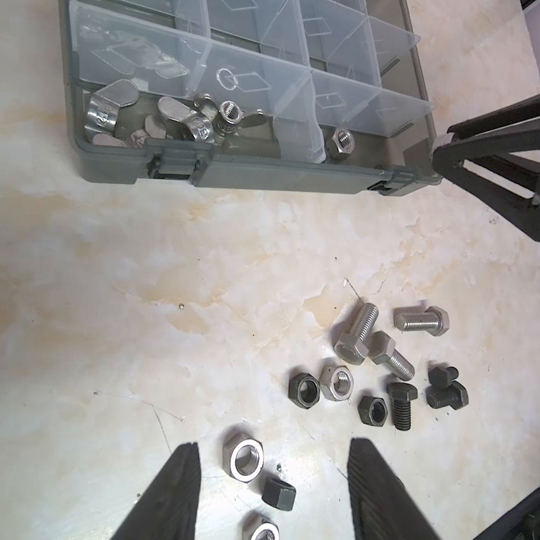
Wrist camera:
Q: how far forward along the tool axis is the hex nut at (371, 408) relative to the finger tips
A: approximately 13.9cm
Q: Report the distance the silver nut at (241, 450) lies ahead of the fingertips along the gripper's heading.
A: approximately 8.4cm
Q: lateral offset of the hex nut at (371, 408) from the gripper fingers?
A: 8.7cm to the right
Q: For alignment with the silver nut at (241, 450), would you move the gripper left or right?
A: left
